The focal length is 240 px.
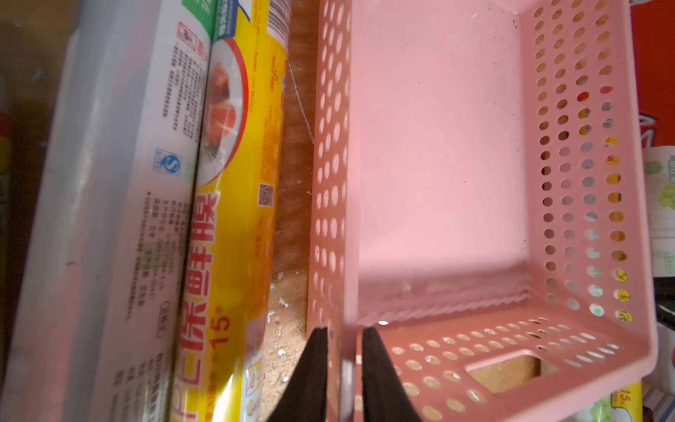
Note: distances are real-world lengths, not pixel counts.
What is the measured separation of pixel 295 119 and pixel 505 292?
0.785ft

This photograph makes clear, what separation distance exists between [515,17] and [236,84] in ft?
0.992

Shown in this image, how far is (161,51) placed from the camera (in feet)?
0.320

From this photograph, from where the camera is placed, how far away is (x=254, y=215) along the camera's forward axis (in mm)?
114

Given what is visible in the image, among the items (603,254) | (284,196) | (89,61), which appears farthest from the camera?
(603,254)

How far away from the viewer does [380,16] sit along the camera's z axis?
7.35 inches

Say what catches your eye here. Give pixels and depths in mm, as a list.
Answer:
- basket (330, 164): 119 mm

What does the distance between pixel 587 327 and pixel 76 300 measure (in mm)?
337

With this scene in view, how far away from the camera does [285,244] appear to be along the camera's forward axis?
0.511 feet

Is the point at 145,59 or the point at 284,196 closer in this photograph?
the point at 145,59

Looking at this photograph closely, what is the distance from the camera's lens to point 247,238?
0.111 m

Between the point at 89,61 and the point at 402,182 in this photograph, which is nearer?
the point at 89,61

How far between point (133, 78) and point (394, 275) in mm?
178

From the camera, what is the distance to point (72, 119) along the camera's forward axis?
0.278ft

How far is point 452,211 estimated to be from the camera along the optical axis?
0.669 ft

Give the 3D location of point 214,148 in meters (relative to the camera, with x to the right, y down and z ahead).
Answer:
(-0.058, -0.024, 0.110)

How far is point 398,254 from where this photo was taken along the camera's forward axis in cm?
18.2

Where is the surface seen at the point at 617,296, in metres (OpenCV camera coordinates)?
(0.228, 0.071, 0.193)
